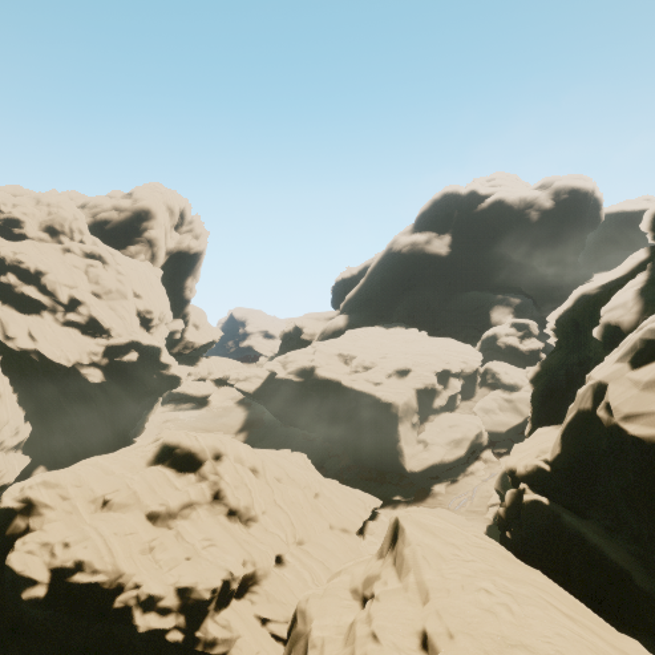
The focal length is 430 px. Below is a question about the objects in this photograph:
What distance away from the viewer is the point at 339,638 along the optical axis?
1112cm

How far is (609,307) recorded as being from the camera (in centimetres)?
2407

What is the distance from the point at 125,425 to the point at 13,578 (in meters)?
40.8

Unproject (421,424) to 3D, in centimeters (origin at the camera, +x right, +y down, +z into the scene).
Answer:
(1095, 1149, 4893)

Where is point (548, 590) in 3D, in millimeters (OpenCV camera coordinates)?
(5842, 7004, 10840)

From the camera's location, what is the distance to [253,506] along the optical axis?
23.2m

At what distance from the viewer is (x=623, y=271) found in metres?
28.3

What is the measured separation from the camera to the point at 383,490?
4410cm

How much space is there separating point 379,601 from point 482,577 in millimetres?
2833

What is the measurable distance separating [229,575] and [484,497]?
3048 cm

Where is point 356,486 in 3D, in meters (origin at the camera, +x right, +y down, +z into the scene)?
(3.27, 18.09, 46.50)

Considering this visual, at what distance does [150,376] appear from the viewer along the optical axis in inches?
2159

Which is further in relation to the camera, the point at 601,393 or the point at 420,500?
the point at 420,500

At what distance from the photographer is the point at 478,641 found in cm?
881

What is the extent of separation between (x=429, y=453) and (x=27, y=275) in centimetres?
5547

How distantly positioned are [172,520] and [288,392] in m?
39.3

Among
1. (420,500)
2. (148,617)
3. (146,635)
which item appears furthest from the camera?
(420,500)

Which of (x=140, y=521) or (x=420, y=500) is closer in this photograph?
(x=140, y=521)

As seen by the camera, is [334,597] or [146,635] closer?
[334,597]

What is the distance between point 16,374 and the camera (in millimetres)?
47974

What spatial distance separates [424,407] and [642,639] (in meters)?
36.8

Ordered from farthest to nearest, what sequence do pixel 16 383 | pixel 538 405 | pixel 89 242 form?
pixel 89 242 → pixel 16 383 → pixel 538 405

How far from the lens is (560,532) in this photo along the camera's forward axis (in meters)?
17.4
